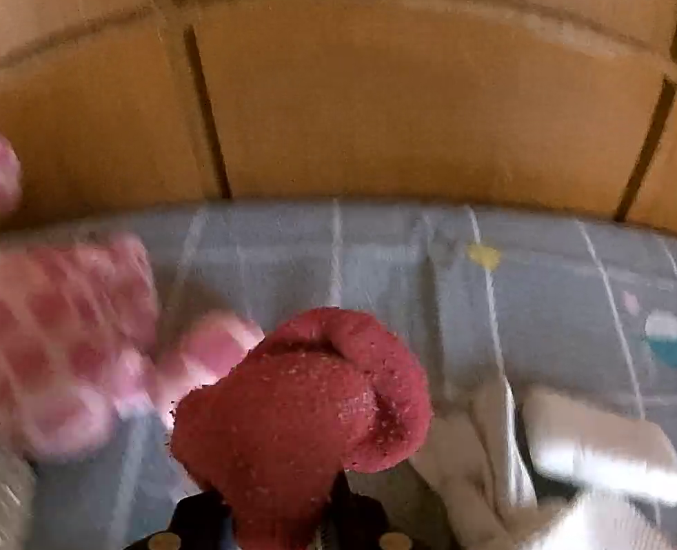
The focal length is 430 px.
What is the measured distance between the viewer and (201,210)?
1.019 ft

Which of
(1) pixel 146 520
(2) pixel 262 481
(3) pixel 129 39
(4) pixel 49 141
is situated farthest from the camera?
(4) pixel 49 141

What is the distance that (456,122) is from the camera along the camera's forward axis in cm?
30.1

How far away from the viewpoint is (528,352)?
0.23 metres

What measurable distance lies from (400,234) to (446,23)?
0.15 metres

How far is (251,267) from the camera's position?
0.27 meters

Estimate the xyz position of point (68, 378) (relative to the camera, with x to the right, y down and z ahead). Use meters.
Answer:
(-0.092, 0.033, 0.121)

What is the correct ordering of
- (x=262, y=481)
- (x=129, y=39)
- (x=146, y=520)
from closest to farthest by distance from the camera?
(x=262, y=481), (x=146, y=520), (x=129, y=39)

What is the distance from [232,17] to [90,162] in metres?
0.17

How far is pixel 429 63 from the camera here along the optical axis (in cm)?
26.8

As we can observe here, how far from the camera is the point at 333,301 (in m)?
0.25

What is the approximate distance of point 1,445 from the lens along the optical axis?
4.55 inches

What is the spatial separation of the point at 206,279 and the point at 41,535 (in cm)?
18.3

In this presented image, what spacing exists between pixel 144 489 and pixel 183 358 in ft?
0.23

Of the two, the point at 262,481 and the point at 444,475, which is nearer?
the point at 262,481

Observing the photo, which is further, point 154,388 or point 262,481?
point 154,388

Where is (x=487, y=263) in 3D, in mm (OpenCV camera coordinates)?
(99, -10, 271)

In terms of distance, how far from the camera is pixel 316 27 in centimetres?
25.0

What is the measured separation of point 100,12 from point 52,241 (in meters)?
0.19

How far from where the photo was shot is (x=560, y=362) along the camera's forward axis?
0.734 feet

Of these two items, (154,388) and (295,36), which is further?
(295,36)

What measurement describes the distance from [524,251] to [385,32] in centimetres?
17.5

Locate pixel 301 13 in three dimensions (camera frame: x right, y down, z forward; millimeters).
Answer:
(-17, -175, 243)
